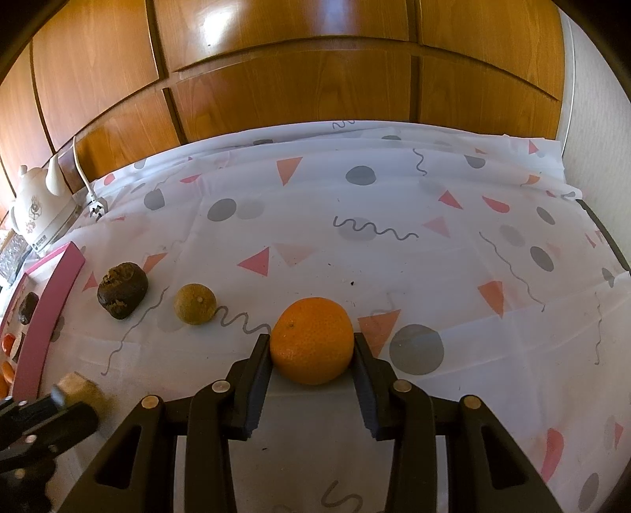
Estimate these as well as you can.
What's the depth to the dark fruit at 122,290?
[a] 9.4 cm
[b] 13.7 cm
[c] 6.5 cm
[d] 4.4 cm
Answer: b
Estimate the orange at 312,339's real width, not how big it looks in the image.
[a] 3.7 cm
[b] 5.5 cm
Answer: a
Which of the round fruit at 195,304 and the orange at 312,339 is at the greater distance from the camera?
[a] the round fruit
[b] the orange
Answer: a
